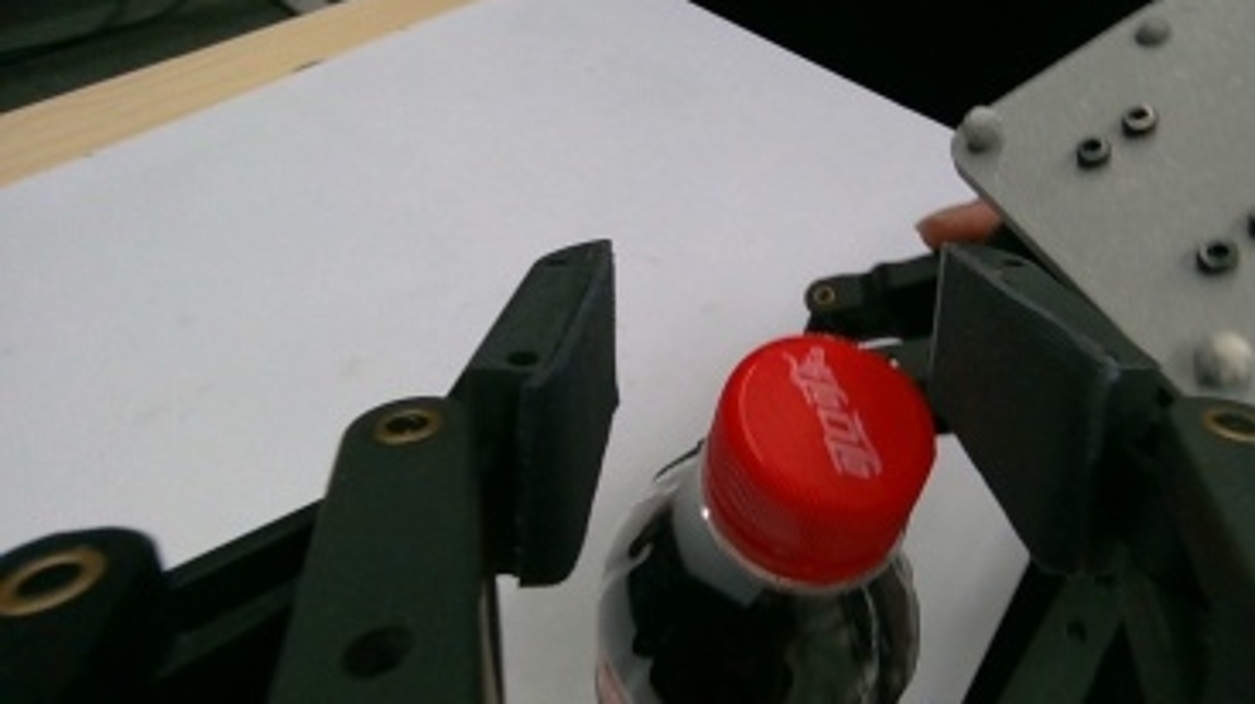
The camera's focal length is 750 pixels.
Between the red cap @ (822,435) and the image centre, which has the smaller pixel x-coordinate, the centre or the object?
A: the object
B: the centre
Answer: B
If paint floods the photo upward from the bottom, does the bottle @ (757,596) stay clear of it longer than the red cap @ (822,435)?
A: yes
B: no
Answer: B
